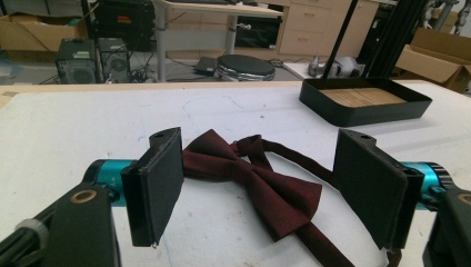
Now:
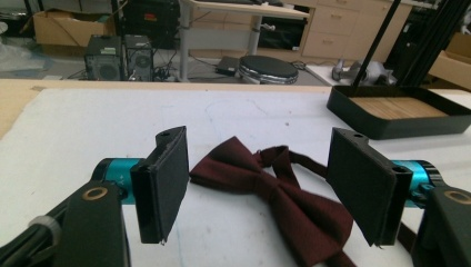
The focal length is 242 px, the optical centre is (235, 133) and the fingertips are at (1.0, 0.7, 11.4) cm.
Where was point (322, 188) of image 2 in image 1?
[294, 171]
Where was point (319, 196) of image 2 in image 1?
[290, 177]
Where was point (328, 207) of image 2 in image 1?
[297, 186]
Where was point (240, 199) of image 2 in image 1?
[219, 186]
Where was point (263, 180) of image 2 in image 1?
[239, 166]
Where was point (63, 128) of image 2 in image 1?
[41, 131]
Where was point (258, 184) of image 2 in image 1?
[234, 170]
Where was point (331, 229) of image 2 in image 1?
[300, 205]
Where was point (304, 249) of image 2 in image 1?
[277, 224]
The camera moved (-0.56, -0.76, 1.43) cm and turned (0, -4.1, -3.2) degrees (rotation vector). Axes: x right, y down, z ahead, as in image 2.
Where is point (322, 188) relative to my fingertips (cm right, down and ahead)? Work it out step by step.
Match in image 1: (294, 171)
Lens distortion: small
Corrected for the turn = (294, 171) rotated by (0, 4.1, 3.2) degrees = (310, 176)
Parallax in x = 310 - 322 = -12 px
Pixels from centre = 310 - 235 = 75 px
Depth = (focal length * move right - pixels from centre * move ahead) / parallax = (242 * (-0.56) - 75 * 1.43) / (-12) = (-135.52 - 107.25) / (-12) = -242.77 / (-12) = 20.2 cm
Right of the camera = (x - centre x) * depth / focal length = (322 - 235) * 20.2 / 242 = 7.3 cm
Down from the camera = (y - centre y) * depth / focal length = (188 - 133) * 20.2 / 242 = 4.6 cm
Offset = (right, down, depth) - fingertips = (7.3, 4.6, 20.2) - (1.0, 0.7, 11.4) = (6.3, 3.9, 8.8) cm
Is that point where the fingertips would close? no
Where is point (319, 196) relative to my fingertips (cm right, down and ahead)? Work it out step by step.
Match in image 1: (290, 177)
Lens distortion: small
Corrected for the turn = (290, 177) rotated by (0, 4.1, 3.2) degrees = (306, 181)
Parallax in y = 181 - 196 = -15 px
Pixels from centre = 181 - 133 = 48 px
Depth = (focal length * move down - pixels from centre * move ahead) / parallax = (242 * (-0.76) - 48 * 1.43) / (-15) = (-183.92 - 68.64) / (-15) = -252.56 / (-15) = 16.8 cm
Right of the camera = (x - centre x) * depth / focal length = (319 - 235) * 16.8 / 242 = 5.8 cm
Down from the camera = (y - centre y) * depth / focal length = (196 - 133) * 16.8 / 242 = 4.4 cm
Offset = (right, down, depth) - fingertips = (5.8, 4.4, 16.8) - (1.0, 0.7, 11.4) = (4.8, 3.7, 5.4) cm
Is that point where the fingertips would close? no
